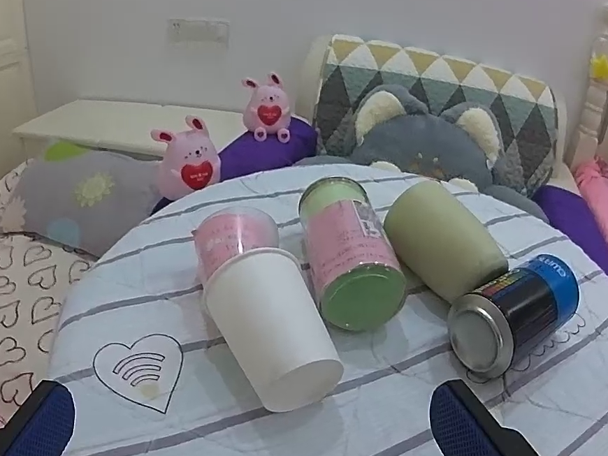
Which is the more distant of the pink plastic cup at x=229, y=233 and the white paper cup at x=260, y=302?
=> Probably the pink plastic cup.
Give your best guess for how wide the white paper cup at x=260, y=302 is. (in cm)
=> About 5.6cm.
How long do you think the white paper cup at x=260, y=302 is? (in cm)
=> Maybe 10.1cm.
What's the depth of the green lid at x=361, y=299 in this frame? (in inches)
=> Maybe 11.4in.
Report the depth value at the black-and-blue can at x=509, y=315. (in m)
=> Approximately 0.241m.
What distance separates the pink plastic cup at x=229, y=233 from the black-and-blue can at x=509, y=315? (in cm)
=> I'd say 20.5cm.
